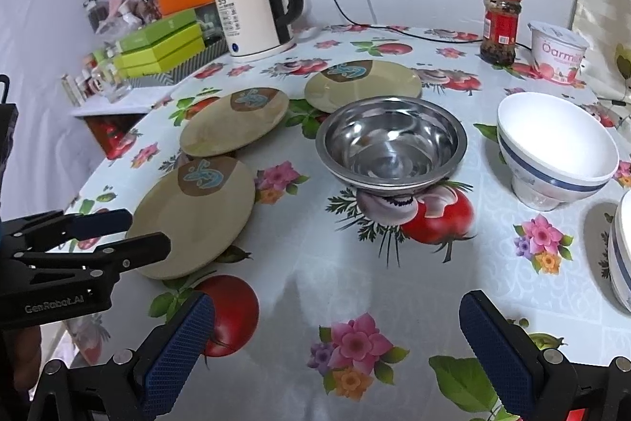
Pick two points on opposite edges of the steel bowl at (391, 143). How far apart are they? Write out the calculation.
Physical size ≈ 12.4 cm
Edge pixels: (316, 147), (466, 143)
Size in the image = √((466 - 316)² + (147 - 143)²) = 150 px
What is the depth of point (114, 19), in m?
0.57
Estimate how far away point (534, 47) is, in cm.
35.6
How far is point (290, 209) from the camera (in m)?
0.25
